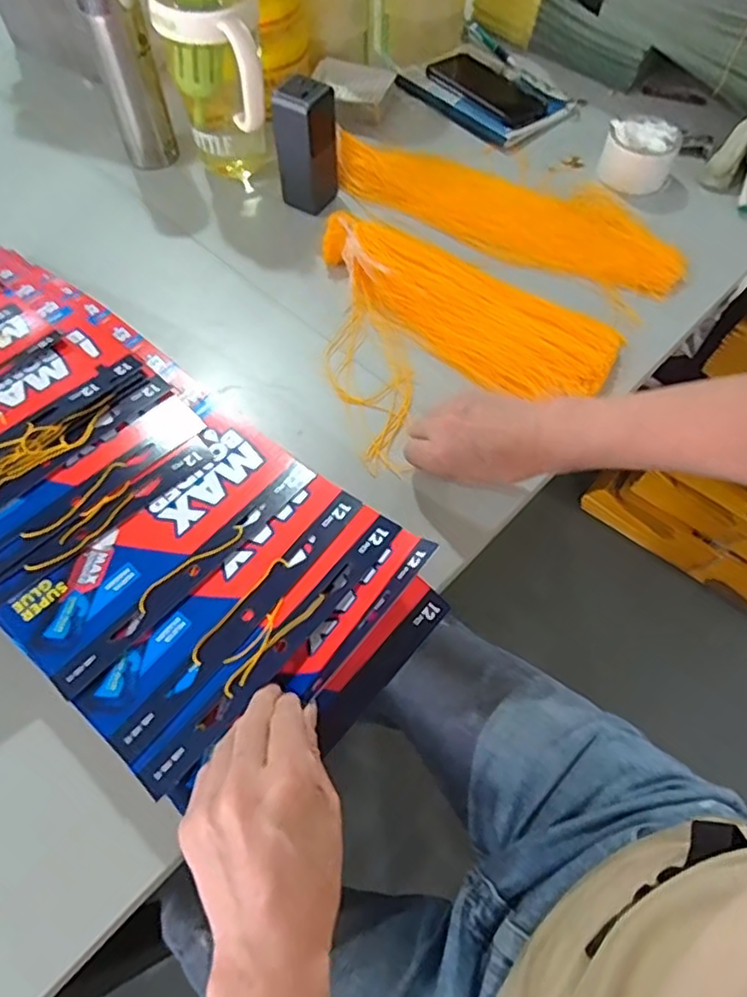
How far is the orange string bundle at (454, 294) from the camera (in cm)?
64.5
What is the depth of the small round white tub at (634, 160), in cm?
72.2
